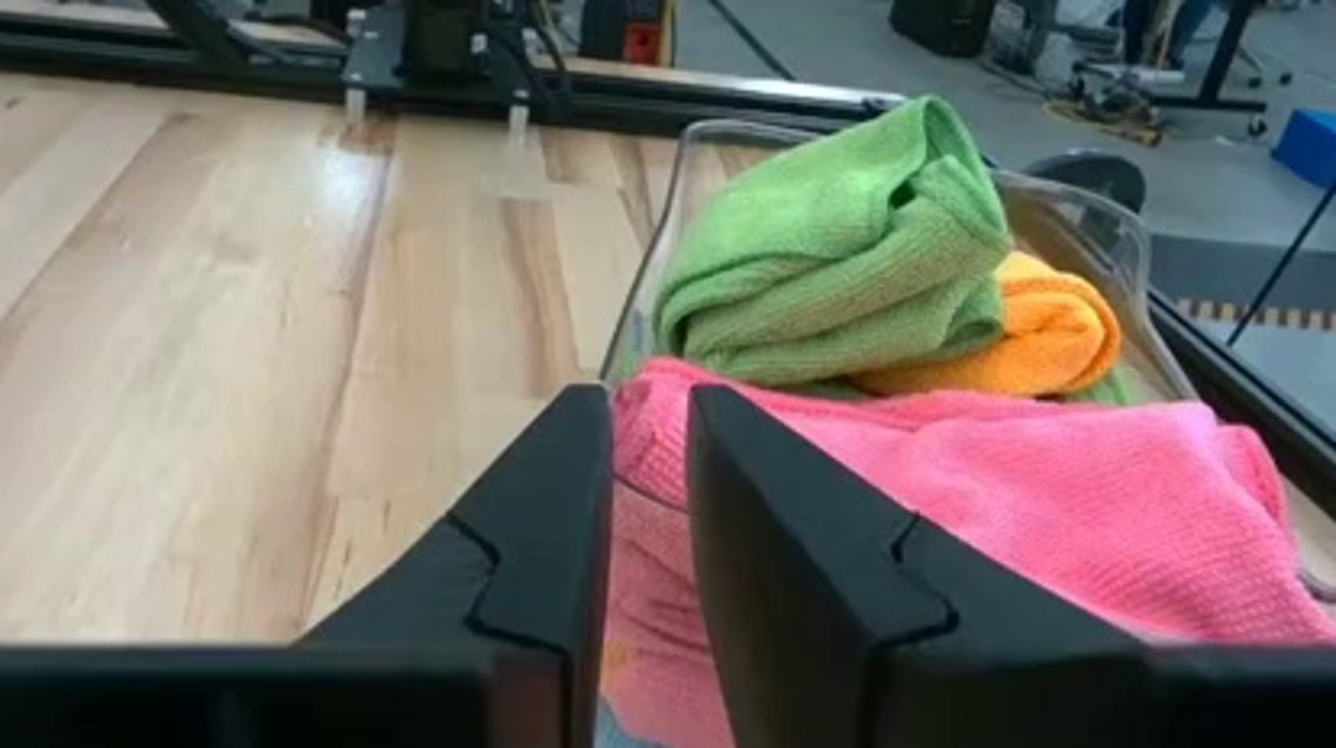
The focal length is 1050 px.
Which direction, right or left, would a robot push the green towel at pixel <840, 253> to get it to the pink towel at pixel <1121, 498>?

right

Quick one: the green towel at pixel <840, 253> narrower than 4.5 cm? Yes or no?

no

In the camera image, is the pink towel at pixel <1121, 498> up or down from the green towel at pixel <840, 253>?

down

